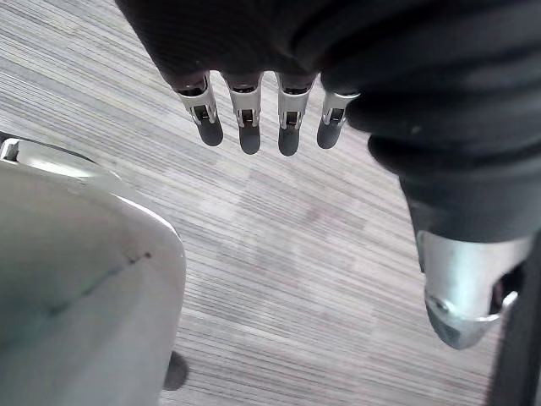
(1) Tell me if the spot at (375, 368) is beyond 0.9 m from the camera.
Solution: no
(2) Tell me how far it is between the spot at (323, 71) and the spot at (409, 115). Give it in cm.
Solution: about 2.5 cm
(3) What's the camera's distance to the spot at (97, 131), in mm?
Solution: about 502 mm
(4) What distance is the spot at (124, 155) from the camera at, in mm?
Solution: about 513 mm
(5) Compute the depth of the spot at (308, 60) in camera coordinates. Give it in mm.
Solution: about 65 mm
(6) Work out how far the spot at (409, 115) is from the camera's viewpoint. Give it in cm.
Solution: about 5.9 cm
